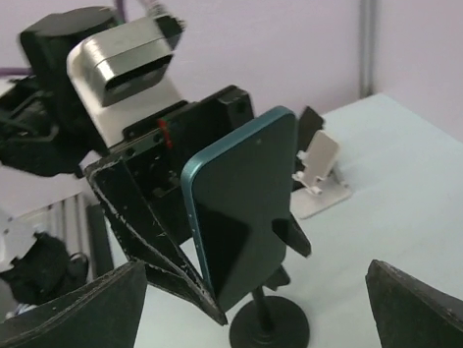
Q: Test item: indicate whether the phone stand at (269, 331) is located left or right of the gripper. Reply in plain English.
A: Right, that's it.
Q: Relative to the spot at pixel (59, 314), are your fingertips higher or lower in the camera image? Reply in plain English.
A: The fingertips are higher in the camera image.
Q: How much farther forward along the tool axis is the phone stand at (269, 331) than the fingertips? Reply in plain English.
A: Roughly 135 mm.
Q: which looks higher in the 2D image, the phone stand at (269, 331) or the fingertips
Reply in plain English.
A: The fingertips are higher in the 2D image.
